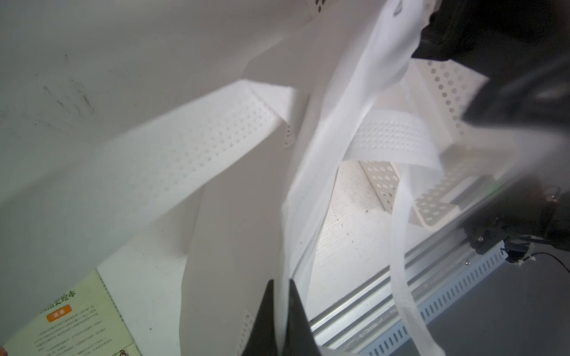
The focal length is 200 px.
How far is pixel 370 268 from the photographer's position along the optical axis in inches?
14.27

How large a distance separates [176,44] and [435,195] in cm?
47.0

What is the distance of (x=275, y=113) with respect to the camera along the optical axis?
7.5cm

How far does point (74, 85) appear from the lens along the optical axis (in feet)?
0.907

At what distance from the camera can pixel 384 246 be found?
0.367m

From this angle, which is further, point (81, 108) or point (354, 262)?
point (354, 262)

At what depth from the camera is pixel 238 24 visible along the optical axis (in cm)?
31.6

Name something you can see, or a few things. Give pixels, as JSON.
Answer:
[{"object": "delivery bag", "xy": [243, 216]}]

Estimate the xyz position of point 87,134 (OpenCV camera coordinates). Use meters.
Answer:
(-0.271, -0.054, 0.279)

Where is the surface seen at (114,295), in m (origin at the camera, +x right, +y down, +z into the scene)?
(-0.240, 0.161, 0.286)

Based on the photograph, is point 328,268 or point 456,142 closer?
point 328,268

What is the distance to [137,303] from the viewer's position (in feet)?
0.957

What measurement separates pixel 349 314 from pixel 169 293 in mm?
301

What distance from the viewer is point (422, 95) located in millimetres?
371

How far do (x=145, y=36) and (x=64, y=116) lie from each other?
0.500 ft

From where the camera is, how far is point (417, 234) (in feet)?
1.242

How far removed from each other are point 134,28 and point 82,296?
0.363 m

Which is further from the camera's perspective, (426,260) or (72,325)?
(426,260)
